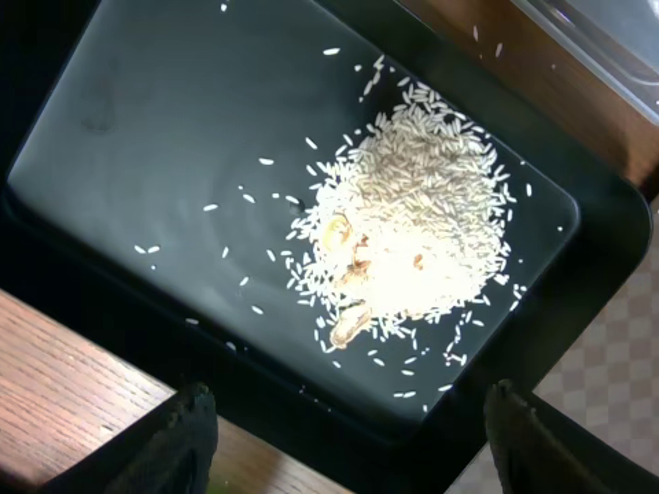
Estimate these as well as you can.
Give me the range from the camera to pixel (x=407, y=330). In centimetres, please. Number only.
23
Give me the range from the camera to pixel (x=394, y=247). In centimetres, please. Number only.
22
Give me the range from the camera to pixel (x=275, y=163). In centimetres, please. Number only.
22
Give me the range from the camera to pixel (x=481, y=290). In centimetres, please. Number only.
23
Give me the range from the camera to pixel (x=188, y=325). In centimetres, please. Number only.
23
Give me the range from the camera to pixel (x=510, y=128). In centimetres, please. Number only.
20
